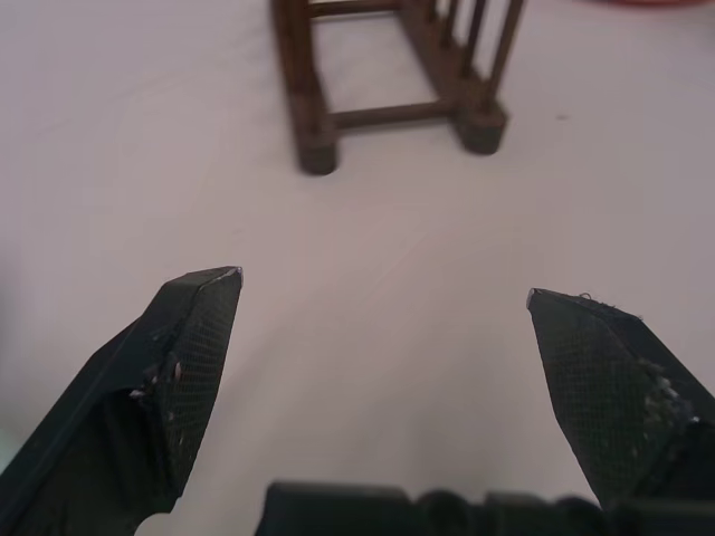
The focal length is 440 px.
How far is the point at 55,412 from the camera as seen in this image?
0.186 feet

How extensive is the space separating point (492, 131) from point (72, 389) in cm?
22.6

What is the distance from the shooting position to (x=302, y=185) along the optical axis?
0.24 metres

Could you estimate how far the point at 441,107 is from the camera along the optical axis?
0.839 feet

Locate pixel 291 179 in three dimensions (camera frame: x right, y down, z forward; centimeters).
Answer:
(-3.6, -4.9, 23.8)

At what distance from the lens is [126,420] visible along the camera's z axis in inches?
2.37

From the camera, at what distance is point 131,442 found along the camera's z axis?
2.43 inches

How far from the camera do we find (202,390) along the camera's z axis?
7.8 centimetres

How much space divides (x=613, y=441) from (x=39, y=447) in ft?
0.27

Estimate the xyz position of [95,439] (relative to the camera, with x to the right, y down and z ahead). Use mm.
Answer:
(-34, 22, 57)

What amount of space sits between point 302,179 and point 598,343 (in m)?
0.19

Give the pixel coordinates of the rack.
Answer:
(391,77)

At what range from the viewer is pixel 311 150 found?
0.737ft

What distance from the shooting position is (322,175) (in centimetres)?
23.9

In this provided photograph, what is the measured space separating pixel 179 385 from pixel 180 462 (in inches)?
0.51
